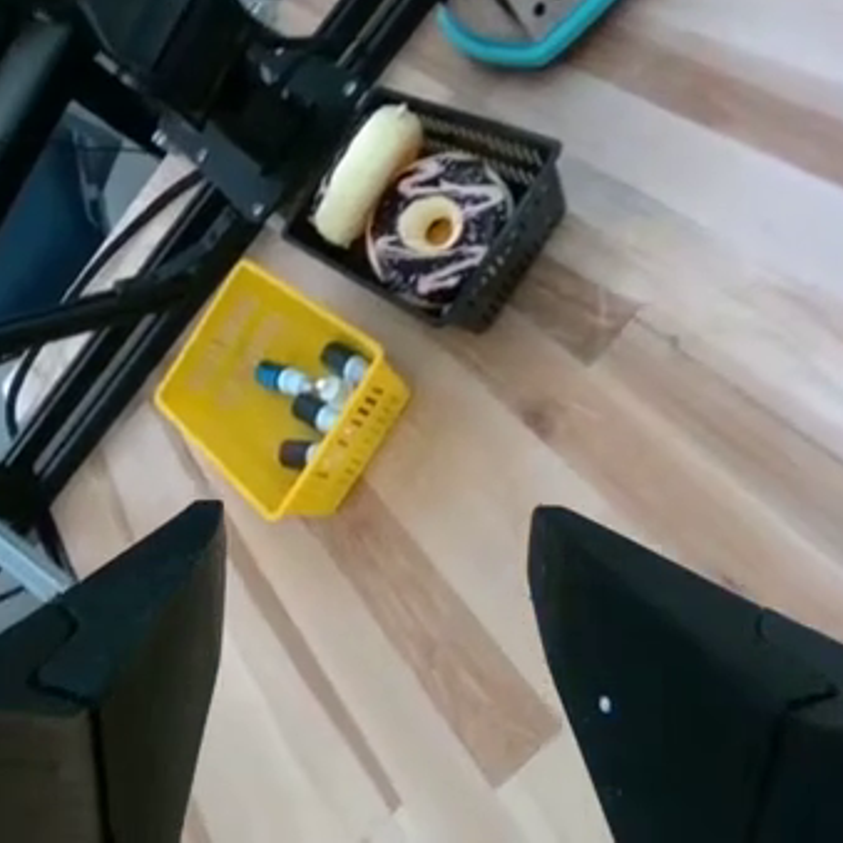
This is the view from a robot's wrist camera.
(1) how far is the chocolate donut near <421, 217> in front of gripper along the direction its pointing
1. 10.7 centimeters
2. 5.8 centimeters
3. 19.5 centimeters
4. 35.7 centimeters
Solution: 4.
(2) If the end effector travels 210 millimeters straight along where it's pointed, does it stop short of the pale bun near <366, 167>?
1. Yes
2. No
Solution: 1.
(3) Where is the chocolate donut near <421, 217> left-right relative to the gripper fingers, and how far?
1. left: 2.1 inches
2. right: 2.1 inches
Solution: 2.
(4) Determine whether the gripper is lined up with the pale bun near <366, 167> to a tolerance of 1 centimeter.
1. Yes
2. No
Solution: 2.
